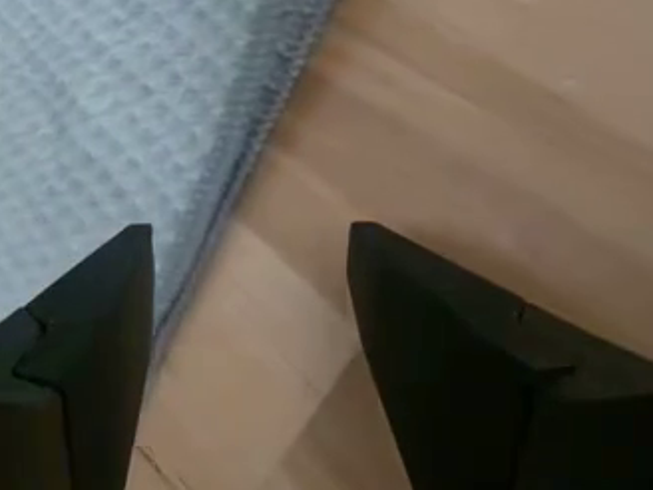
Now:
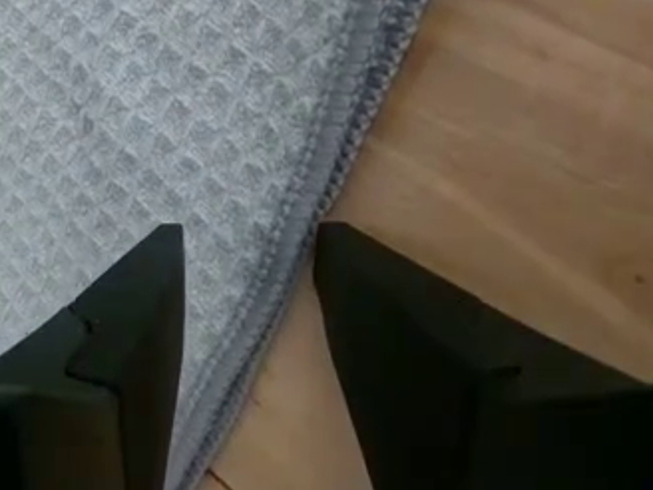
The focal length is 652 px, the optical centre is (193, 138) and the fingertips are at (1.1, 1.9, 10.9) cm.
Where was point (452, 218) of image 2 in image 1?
[322, 210]
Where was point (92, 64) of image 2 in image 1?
[72, 82]
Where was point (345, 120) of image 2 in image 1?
[242, 125]
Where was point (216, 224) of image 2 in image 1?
[149, 211]
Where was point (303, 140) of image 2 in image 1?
[214, 142]
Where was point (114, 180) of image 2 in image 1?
[76, 175]
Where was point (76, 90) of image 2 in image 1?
[57, 102]
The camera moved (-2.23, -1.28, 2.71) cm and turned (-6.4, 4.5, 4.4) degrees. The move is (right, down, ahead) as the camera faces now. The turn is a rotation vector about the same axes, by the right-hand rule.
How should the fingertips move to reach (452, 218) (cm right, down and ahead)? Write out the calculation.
Match in image 1: (322, 210)
Lens distortion: small
Without the rotation = (322, 210) rotated by (6.4, -4.5, -4.4) degrees = (271, 129)
Disparity in x = 271 - 452 = -181 px
Pixels from centre = 271 - 193 = 78 px
Depth = (focal length · move right - pixels from centre · move ahead) / disparity = (652 · (-2.23) - 78 · 2.71) / (-181) = (-1453.96 - 211.38) / (-181) = -1665.34 / (-181) = 9.2 cm
Right of the camera = (x - centre x) · depth / focal length = (452 - 193) · 9.2 / 652 = 3.7 cm
Down from the camera = (y - centre y) · depth / focal length = (218 - 138) · 9.2 / 652 = 1.1 cm
From the fingertips = (right, down, depth) - fingertips = (3.7, 1.1, 9.2) - (1.1, 1.9, 10.9) = (2.6, -0.8, -1.7) cm
If I closed now, would that point be between the fingertips? maybe
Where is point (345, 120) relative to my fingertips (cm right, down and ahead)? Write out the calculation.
Match in image 1: (242, 125)
Lens distortion: small
Without the rotation = (242, 125) rotated by (6.4, -4.5, -4.4) degrees = (187, 50)
Disparity in x = 187 - 345 = -158 px
Pixels from centre = 187 - 193 = -6 px
Depth = (focal length · move right - pixels from centre · move ahead) / disparity = (652 · (-2.23) - (-6) · 2.71) / (-158) = (-1453.96 - (-16.26)) / (-158) = -1437.7 / (-158) = 9.1 cm
Right of the camera = (x - centre x) · depth / focal length = (345 - 193) · 9.1 / 652 = 2.1 cm
Down from the camera = (y - centre y) · depth / focal length = (120 - 138) · 9.1 / 652 = -0.3 cm
From the fingertips = (right, down, depth) - fingertips = (2.1, -0.3, 9.1) - (1.1, 1.9, 10.9) = (1.0, -2.2, -1.8) cm
If I closed now, would that point be between the fingertips? no
